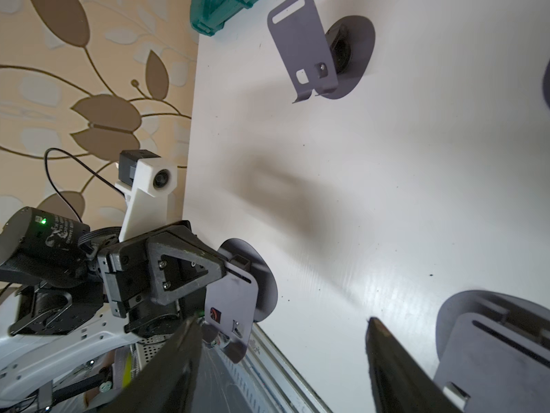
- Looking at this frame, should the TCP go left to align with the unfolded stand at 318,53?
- nope
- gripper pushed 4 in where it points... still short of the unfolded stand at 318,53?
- yep
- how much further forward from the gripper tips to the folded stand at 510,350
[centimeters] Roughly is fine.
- Projected onto the approach axis, the distance from the fingertips to the folded stand at 510,350 comes to 3 cm.
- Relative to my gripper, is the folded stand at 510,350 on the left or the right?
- The lateral correction needed for the folded stand at 510,350 is to the right.
